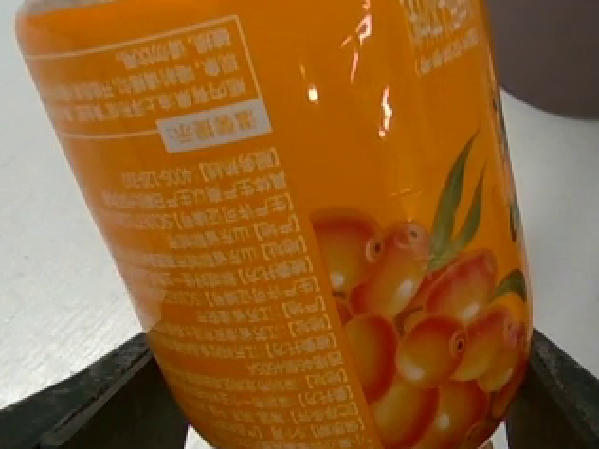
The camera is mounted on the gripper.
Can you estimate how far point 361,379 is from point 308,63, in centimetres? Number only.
4.1
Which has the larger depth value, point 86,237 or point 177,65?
point 86,237
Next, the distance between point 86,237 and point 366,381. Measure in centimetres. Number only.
27.7
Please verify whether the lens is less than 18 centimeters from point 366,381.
Yes.
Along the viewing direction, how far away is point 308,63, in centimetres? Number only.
8.1
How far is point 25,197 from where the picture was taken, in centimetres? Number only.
35.7
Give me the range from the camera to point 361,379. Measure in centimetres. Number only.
9.7
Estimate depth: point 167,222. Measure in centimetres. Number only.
9.2
